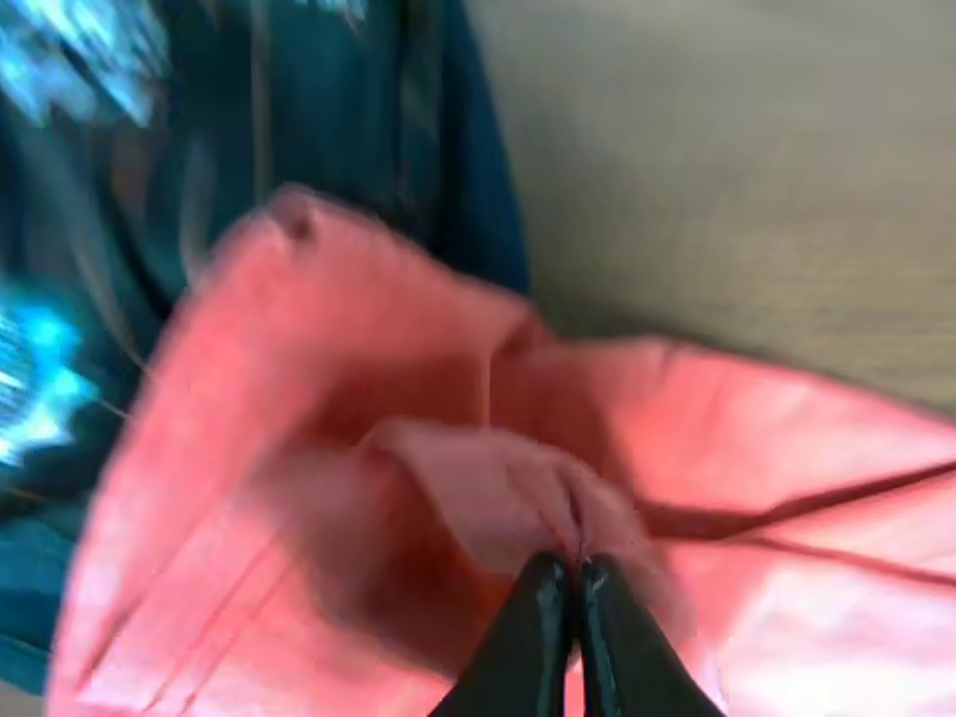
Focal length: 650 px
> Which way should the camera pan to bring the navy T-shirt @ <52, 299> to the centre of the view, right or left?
left
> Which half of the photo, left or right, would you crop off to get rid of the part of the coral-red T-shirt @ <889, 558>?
right
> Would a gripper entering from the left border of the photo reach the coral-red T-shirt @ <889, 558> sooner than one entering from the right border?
no
